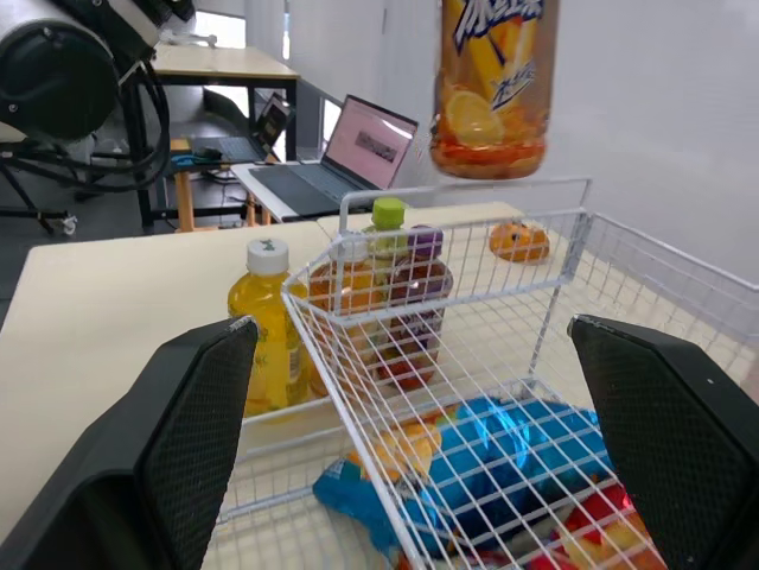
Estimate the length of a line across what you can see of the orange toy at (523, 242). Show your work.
Physical size ≈ 8.3 cm
Opposite edges: (490, 242), (548, 242)
Size in the image = 548 − 490 = 58 px
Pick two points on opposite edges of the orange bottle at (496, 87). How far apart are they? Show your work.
Physical size ≈ 5.4 cm
Opposite edges: (436, 83), (550, 92)
Size in the image = √((550 − 436)² + (92 − 83)²) = 114 px
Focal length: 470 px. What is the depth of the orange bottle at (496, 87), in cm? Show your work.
Distance from the camera = focal length × physical size ÷ size in the image = 470 × 5.4 ÷ 114 = 22.3 cm
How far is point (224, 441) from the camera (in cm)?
8.2
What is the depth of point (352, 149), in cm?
123.2
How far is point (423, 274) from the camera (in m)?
0.388
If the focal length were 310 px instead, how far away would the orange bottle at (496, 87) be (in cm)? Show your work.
Distance from the camera = focal length × physical size ÷ size in the image = 310 × 5.4 ÷ 114 = 14.7 cm
